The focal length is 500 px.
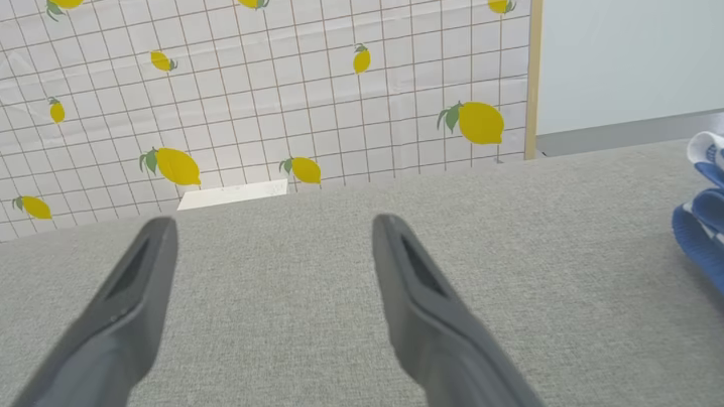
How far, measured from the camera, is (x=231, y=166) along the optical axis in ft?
3.219

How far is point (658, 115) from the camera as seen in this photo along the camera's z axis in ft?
3.993

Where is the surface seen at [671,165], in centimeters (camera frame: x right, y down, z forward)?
(24.0, -3.0, 44.8)

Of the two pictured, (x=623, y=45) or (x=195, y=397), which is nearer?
(x=195, y=397)

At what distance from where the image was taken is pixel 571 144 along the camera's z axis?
1.231 meters

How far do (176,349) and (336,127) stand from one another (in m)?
0.722

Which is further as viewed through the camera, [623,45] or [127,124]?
[623,45]

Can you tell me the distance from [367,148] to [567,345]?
749mm

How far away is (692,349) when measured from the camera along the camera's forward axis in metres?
0.270

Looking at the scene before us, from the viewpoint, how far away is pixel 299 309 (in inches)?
12.22

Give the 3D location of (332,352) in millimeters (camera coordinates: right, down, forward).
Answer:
(-18, 82, 278)

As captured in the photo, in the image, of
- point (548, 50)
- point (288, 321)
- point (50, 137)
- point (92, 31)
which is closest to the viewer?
point (288, 321)

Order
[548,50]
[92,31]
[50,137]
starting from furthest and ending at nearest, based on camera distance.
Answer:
1. [548,50]
2. [50,137]
3. [92,31]

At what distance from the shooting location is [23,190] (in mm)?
947

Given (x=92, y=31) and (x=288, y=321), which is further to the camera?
(x=92, y=31)

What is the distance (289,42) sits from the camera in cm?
88.0

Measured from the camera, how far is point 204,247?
0.389 m

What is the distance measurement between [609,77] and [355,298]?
40.94 inches

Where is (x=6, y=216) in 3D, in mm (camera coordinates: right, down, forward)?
(-793, 29, 971)

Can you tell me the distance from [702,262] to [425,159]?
0.723 metres

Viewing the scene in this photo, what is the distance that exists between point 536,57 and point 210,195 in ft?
2.144

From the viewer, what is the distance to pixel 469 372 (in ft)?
0.305

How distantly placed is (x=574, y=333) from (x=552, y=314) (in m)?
0.017
